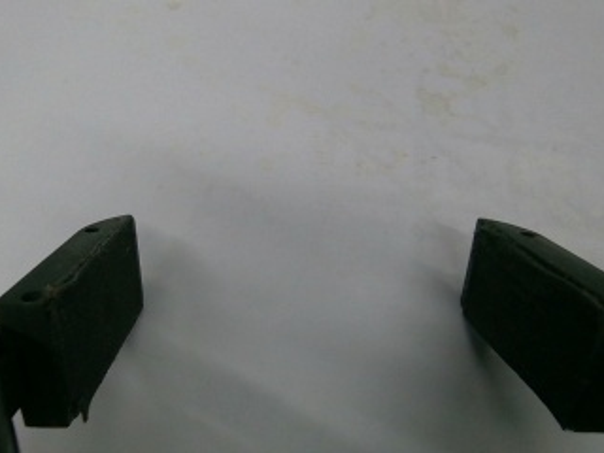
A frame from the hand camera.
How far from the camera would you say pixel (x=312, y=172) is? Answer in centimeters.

12.2

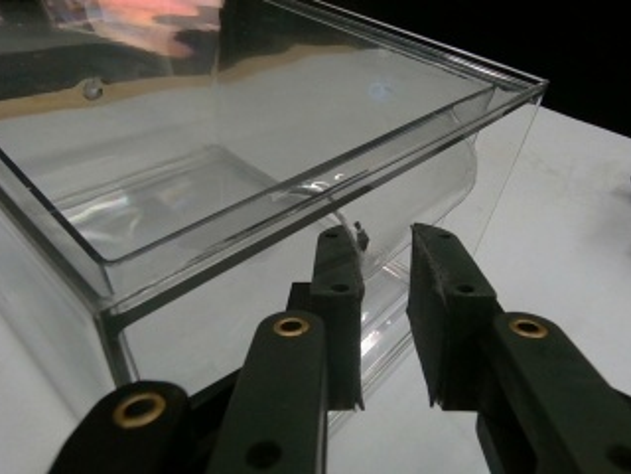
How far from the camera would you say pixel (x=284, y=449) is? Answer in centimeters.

4.7

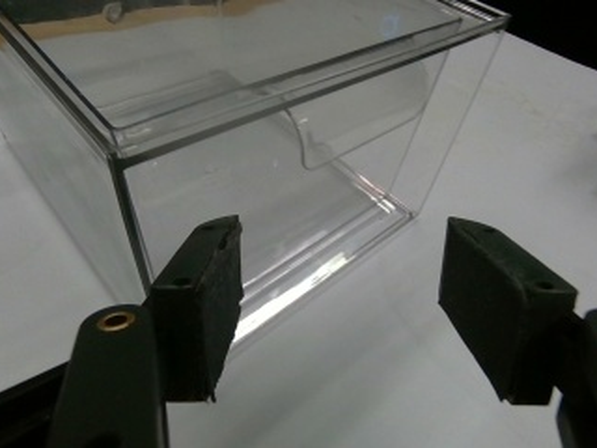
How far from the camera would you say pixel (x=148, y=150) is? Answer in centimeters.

7.6

